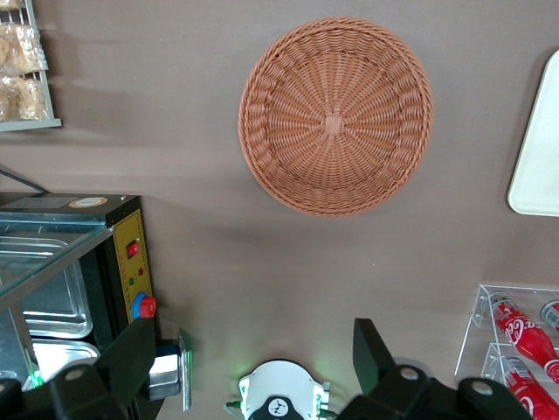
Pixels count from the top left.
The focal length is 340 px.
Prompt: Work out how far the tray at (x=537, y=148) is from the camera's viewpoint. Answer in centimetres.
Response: 55.0

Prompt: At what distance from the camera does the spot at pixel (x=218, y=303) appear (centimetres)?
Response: 70.4

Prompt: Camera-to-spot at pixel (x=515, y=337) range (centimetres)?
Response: 55.0

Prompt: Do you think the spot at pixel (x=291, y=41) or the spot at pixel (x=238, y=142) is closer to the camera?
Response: spot at pixel (x=291, y=41)

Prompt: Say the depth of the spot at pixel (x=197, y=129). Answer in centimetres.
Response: 58.9

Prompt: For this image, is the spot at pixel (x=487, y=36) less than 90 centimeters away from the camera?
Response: yes

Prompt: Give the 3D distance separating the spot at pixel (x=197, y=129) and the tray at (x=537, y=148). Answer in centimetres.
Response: 56.7

